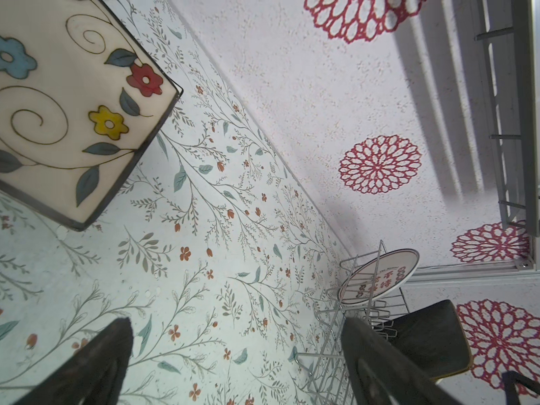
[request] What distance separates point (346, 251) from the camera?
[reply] ~76.1 cm.
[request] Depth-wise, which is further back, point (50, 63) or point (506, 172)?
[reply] Point (506, 172).
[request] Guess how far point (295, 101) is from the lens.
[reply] ~50.6 cm.
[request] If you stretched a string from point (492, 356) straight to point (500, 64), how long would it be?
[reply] ~68.6 cm.
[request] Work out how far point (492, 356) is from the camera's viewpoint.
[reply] ~67.3 cm.
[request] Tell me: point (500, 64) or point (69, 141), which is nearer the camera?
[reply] Point (69, 141).
